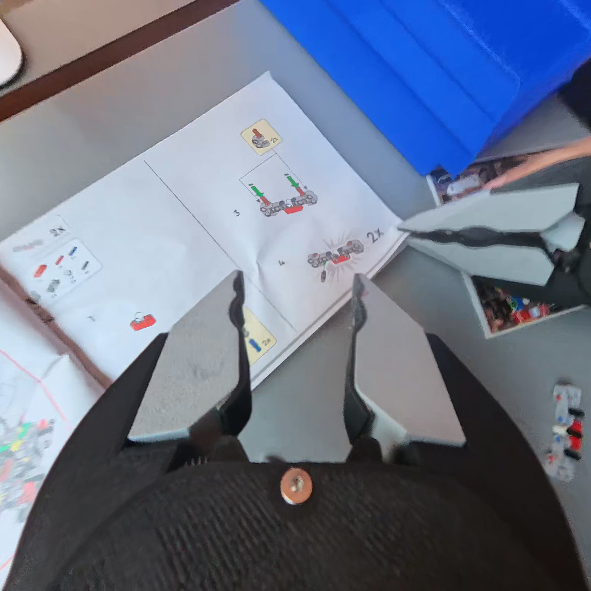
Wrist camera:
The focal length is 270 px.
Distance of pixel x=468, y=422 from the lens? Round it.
0.06m
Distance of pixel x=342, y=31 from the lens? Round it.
0.21m
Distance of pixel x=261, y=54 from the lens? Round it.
0.25m
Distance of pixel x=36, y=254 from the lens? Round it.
0.19m
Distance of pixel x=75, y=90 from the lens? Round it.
0.22m
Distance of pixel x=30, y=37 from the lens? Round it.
0.22m
